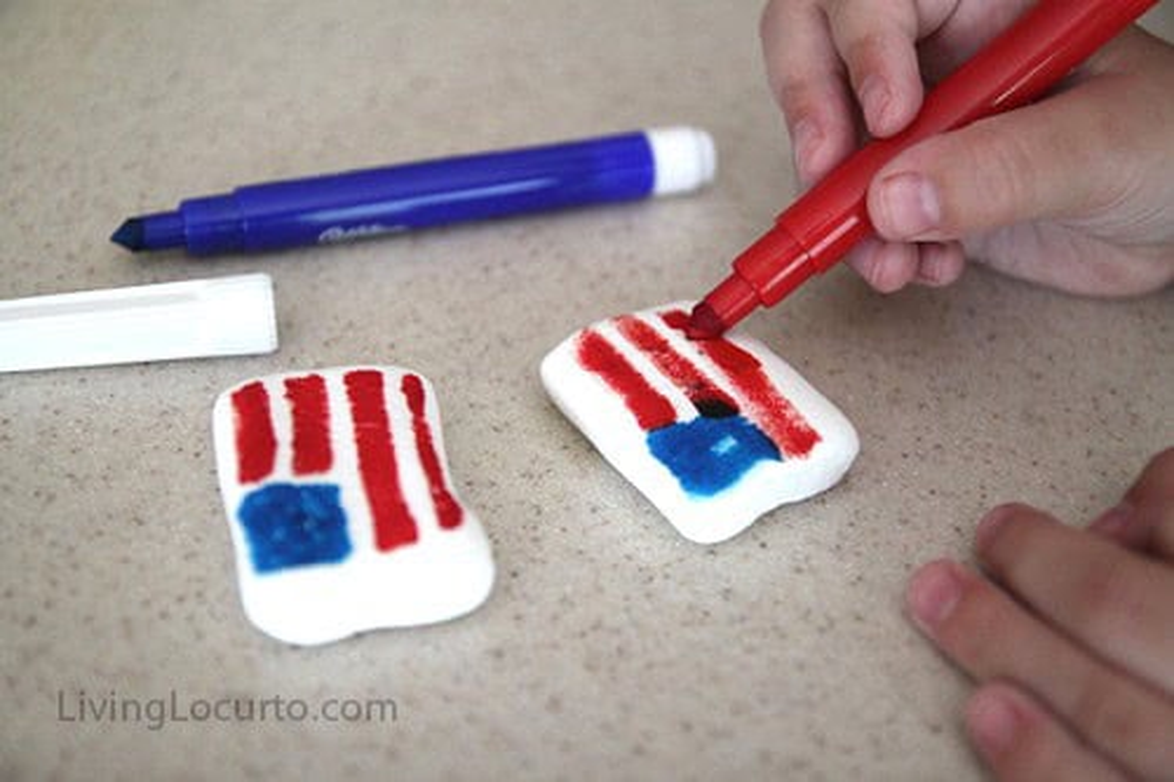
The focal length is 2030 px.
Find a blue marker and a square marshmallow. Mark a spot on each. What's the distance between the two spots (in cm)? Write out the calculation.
Blue marker: at (430, 193), depth ≈ 36.1 cm
Square marshmallow: at (698, 419), depth ≈ 31.2 cm
Difference in the image plane ≈ 6.0 cm
Depth difference = 36.1 − 31.2 = 4.9 cm
Distance = √(difference in the image plane² + depth difference²) = √(6.0² + 4.9²) = 7.7 cm
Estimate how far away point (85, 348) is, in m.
0.33
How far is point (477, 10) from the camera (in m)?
0.43
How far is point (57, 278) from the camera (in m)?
0.35
